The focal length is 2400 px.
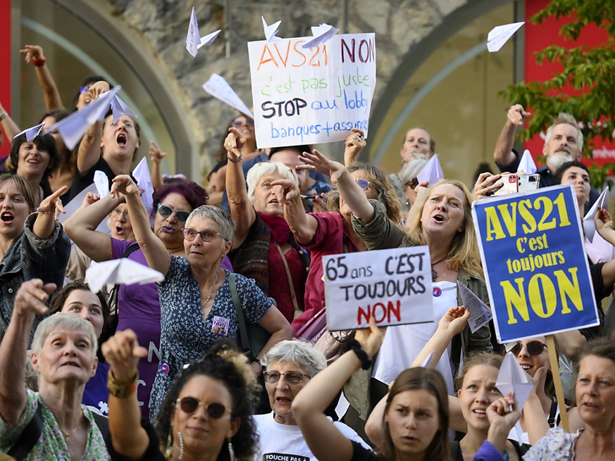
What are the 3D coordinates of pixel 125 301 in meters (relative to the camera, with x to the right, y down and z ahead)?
(-0.89, 0.35, 11.72)

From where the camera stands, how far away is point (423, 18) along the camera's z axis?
68.5ft

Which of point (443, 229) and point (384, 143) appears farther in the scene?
point (384, 143)

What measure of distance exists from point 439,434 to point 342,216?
11.4ft

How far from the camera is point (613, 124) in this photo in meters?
17.2

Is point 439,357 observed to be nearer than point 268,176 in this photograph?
Yes

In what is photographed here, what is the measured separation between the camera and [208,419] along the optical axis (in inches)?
335

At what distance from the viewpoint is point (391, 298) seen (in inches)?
357

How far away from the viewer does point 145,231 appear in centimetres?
1087

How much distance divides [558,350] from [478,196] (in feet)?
2.99

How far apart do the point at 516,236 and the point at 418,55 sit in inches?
442

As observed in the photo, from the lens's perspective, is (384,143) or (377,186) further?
(384,143)

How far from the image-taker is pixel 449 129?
2203 centimetres

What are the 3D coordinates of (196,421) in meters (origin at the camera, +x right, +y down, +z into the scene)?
(-0.39, 0.67, 8.45)

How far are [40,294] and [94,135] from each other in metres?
6.21

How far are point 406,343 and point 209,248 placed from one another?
3.34ft

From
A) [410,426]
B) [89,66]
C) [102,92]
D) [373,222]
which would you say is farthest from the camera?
[89,66]

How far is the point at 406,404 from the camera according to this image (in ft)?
28.8

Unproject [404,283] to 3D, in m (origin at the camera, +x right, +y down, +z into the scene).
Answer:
(0.37, 0.20, 9.12)

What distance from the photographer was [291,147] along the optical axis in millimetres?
13875

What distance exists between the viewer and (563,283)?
33.4 ft

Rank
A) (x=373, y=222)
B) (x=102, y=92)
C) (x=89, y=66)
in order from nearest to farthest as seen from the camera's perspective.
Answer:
(x=373, y=222), (x=102, y=92), (x=89, y=66)

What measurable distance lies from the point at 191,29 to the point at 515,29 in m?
1.80
